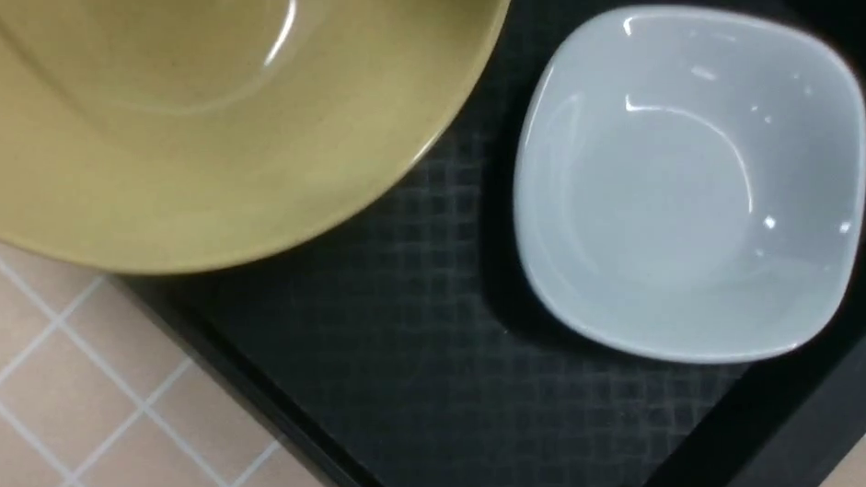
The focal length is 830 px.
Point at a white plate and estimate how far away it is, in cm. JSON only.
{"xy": [693, 166], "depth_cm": 34.0}
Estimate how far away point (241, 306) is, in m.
0.339
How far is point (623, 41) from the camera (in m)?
0.315
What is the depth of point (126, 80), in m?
0.329
